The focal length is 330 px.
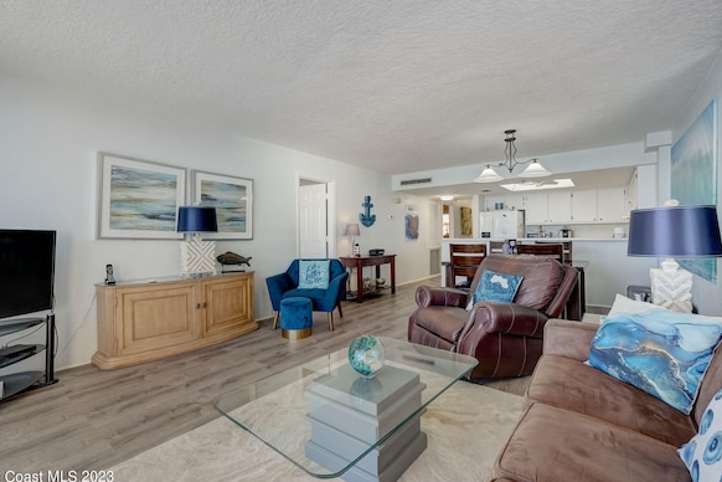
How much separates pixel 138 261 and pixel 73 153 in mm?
1109

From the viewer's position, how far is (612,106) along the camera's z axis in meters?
3.36

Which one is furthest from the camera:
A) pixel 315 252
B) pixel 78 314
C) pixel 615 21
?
pixel 315 252

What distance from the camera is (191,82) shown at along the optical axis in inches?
106

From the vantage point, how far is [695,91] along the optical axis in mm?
3034

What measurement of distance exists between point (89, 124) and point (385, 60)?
2736 mm

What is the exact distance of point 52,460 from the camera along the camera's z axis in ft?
5.46

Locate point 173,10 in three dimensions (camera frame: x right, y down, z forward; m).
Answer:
(-1.07, -1.31, 1.83)

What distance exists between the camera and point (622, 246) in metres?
4.93

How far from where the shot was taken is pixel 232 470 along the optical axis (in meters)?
1.58

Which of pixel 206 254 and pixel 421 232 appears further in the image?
pixel 421 232

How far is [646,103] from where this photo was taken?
10.9 feet

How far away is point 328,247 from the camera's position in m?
5.48

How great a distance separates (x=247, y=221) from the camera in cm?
422

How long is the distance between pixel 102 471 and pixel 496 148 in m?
5.24

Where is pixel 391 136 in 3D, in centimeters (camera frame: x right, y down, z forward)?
(39, -136, 423)

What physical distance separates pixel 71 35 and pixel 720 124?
14.0 ft

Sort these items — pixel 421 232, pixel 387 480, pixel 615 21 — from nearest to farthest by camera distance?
pixel 387 480 → pixel 615 21 → pixel 421 232

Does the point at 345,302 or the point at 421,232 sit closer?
the point at 345,302

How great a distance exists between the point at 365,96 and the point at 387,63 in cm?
58

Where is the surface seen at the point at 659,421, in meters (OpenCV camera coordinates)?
(1.07, 0.65, 1.22)

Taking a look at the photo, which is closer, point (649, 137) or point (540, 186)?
point (649, 137)

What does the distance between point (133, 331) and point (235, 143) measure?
2400 millimetres
